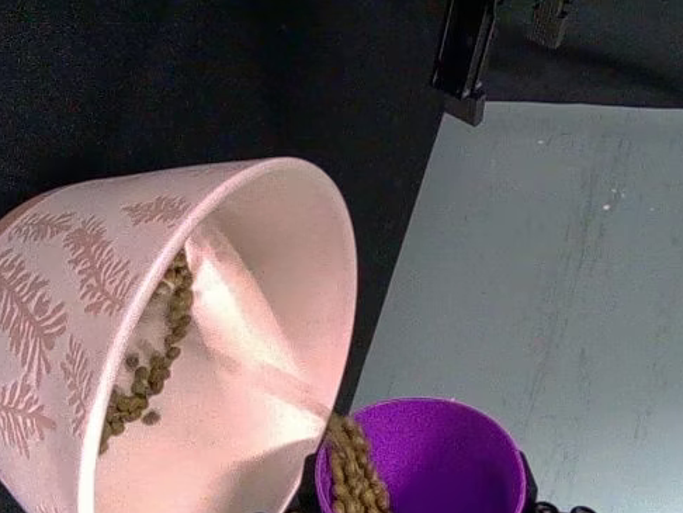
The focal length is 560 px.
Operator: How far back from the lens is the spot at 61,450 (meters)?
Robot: 0.119 meters
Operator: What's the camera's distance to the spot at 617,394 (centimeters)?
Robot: 68.7 centimeters
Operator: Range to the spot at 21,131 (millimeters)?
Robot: 172 millimeters
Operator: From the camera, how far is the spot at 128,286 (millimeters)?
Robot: 121 millimeters
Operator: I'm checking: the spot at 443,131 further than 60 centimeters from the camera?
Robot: yes
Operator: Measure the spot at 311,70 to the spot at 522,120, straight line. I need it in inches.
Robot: 24.5 inches
